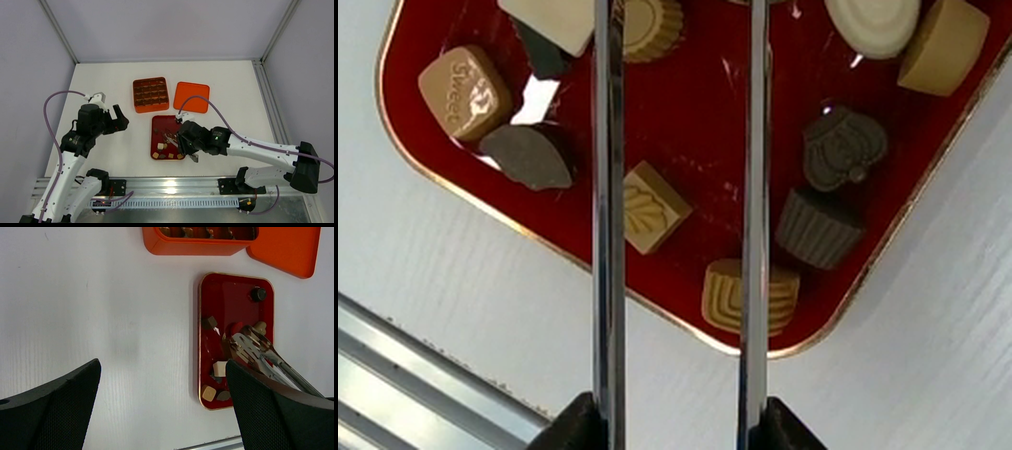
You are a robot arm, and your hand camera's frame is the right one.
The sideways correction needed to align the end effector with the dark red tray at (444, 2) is 7.8 cm left.
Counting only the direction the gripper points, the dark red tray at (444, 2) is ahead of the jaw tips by 15.1 cm.
